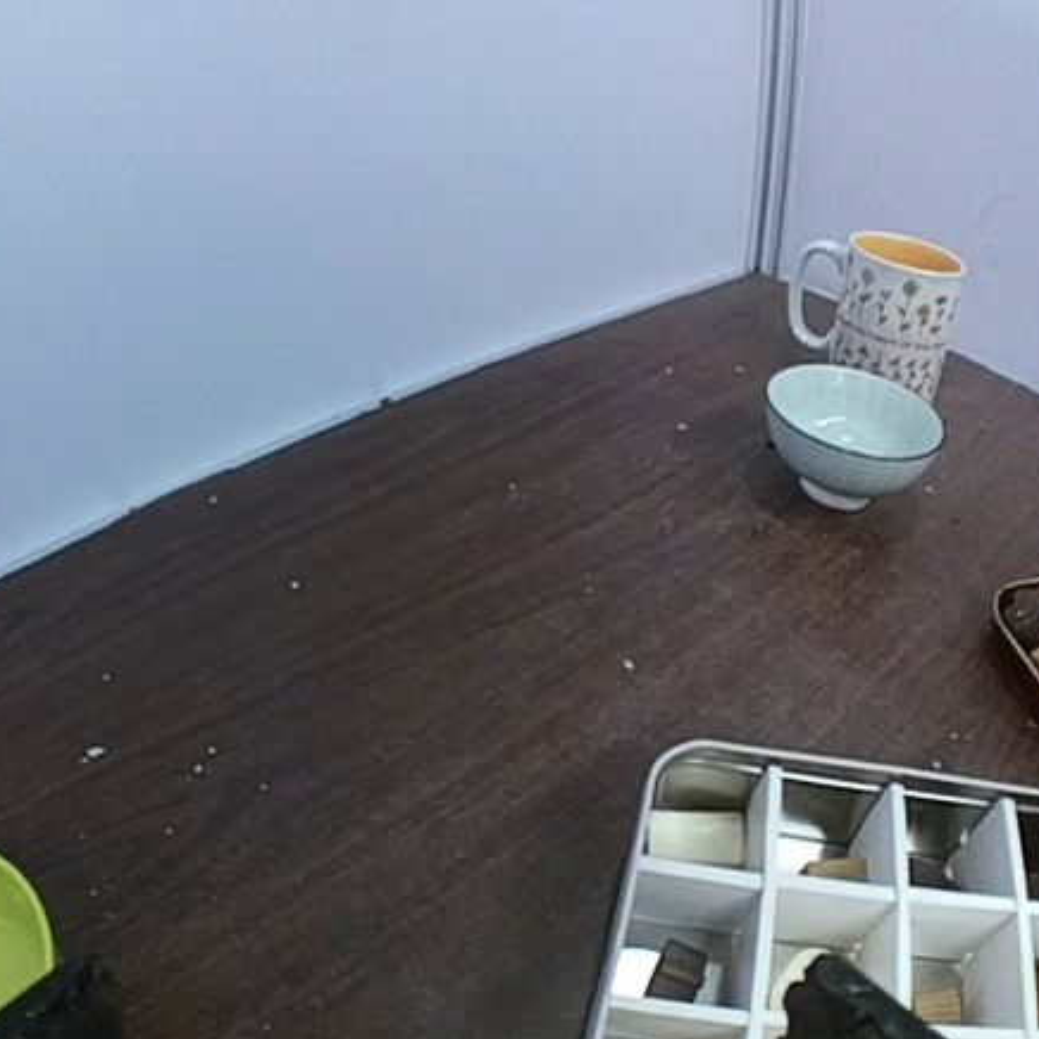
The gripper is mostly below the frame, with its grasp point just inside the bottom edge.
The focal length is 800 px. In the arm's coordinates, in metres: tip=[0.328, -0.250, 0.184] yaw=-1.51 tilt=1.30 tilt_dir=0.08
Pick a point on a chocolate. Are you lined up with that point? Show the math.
Chocolate: pixel (677, 978)
Where the gripper would land if lowered straight down: below the picture
Offset right in the picture ≈ 0.060 m
Offset up in the picture ≈ 0.060 m
Picture right, in the arm's axes = (cos(yaw), sin(yaw)) = (cos(-1.51), sin(-1.51)) = (0.061, -0.998)
Picture up, in the arm's axes = (-sin(yaw), cos(yaw)) = (0.998, 0.061)
Move = offset right · picture right + offset up · picture up = 0.060 · (0.061, -0.998) + 0.060 · (0.998, 0.061) = (0.064, -0.056) m
Target = tip + move = (0.328, -0.250) + (0.064, -0.056) = (0.392, -0.306) m
Length of the move = √(0.064² + (-0.056)²) = 0.085 m
Lined up (within 0.02 m)? 0.085 ≥ 0.02, so no
